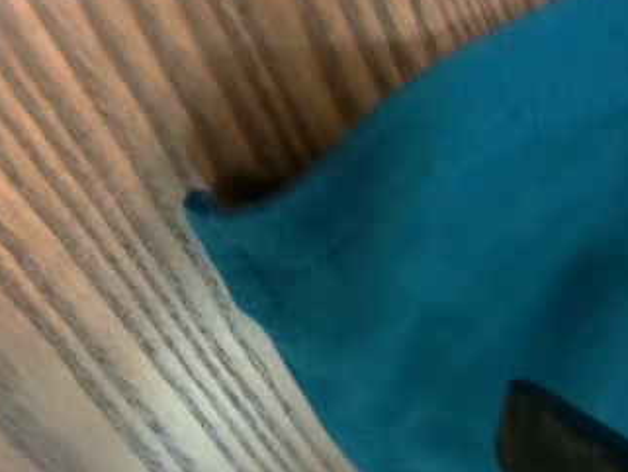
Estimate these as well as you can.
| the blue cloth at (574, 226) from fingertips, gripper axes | Right by 74 mm, up by 5 mm, forward by 47 mm. |
